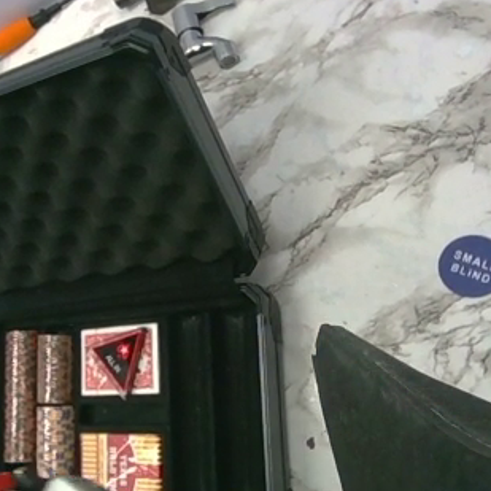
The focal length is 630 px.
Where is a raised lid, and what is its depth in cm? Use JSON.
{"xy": [56, 180], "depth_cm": 53.1}
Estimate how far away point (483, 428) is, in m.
0.084
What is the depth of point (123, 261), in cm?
56.9
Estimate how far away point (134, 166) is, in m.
0.492
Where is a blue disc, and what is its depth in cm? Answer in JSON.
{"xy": [472, 264], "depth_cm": 47.1}
